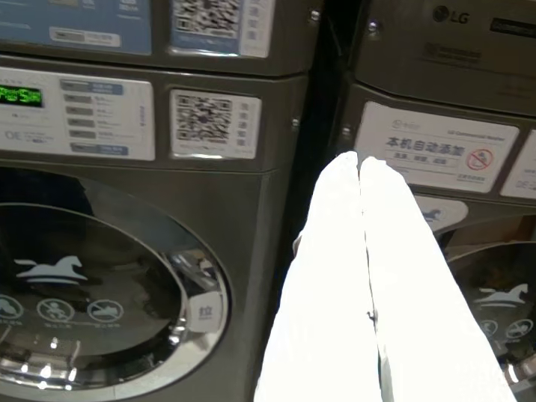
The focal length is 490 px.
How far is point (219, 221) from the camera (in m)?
0.679
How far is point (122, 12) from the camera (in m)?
0.477
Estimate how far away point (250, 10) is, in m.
0.493
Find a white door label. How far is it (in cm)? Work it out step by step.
Position in the image: (448, 153)
Edges: (357, 137), (503, 162)
Size in the image = √((503 − 357)² + (162 − 137)²) = 148 px
Real size ≈ 19.3 cm
Depth = focal length × real size ÷ size in the image = 490 × 19.3 ÷ 148 = 63.9 cm
